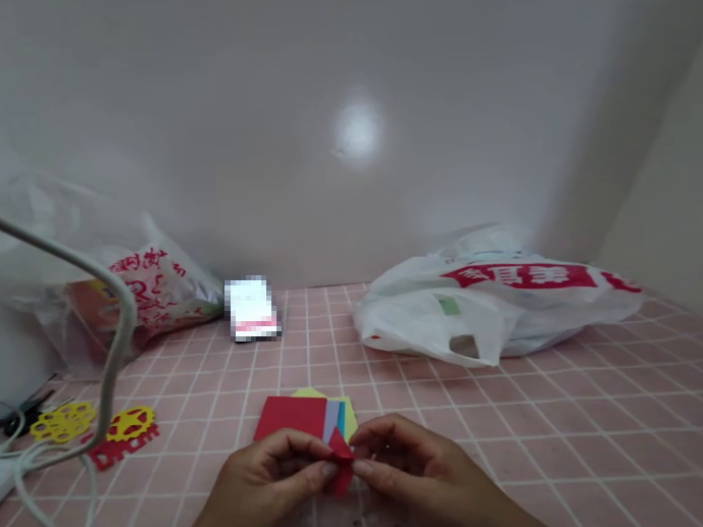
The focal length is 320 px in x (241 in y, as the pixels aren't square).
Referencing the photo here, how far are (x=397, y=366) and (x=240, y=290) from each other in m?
0.32

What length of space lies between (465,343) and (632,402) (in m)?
0.17

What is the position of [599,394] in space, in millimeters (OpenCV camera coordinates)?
(266, 190, 362)

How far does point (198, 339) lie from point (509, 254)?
1.841 ft

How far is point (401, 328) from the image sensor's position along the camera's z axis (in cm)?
35.4

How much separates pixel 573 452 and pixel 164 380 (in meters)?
0.47

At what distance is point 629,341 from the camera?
0.46 metres

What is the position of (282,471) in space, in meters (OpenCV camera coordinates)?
(-0.054, 0.224, 0.216)

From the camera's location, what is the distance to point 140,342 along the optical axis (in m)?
0.44

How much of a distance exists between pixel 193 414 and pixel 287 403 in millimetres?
117

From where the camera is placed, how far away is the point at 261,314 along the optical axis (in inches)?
19.44

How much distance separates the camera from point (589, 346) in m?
0.45

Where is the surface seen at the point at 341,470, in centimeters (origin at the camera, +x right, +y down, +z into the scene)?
(-0.6, 21.1, 21.2)

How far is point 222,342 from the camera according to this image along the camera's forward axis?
1.537 ft

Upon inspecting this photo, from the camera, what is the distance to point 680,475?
272 millimetres

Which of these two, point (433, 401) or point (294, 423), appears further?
point (433, 401)

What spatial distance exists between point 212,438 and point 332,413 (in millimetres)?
138

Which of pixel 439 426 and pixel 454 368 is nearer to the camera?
pixel 439 426

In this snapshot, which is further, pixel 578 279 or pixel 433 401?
pixel 578 279

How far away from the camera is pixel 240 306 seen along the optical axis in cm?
51.2

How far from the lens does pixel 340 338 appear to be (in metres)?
0.48
